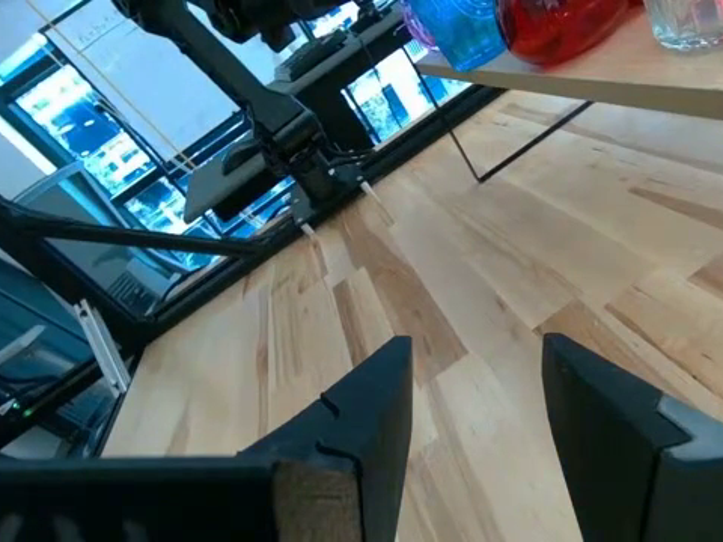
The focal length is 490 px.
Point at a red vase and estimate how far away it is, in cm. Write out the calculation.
Position in the image: (552, 29)
Edge pixels: (502, 33), (609, 33)
Size in pixels = 609 − 502 = 107 px
Real size ≈ 5.4 cm
Depth = focal length × real size / size in pixels = 490 × 5.4 / 107 = 24.7 cm
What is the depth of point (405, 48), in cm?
115.4
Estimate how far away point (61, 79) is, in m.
2.73
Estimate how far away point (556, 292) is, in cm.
35.0
